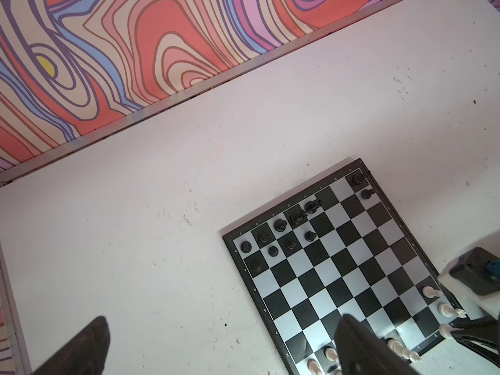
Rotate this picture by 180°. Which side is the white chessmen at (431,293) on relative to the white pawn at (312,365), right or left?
left
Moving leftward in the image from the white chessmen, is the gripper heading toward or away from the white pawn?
toward
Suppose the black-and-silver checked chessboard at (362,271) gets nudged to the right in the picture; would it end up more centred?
no
